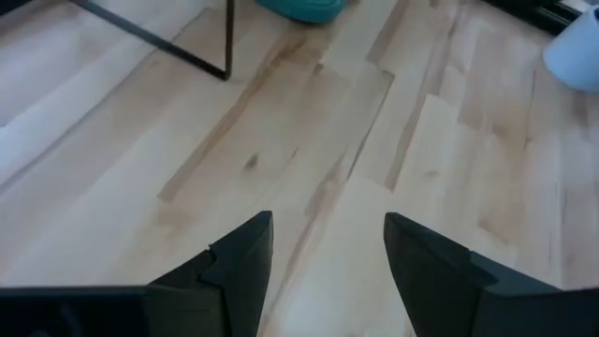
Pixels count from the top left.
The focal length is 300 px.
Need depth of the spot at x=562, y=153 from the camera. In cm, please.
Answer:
39.0 centimeters
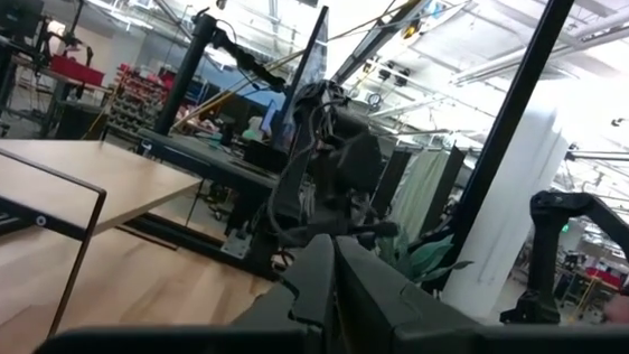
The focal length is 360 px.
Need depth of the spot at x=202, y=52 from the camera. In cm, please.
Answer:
108.1 centimeters
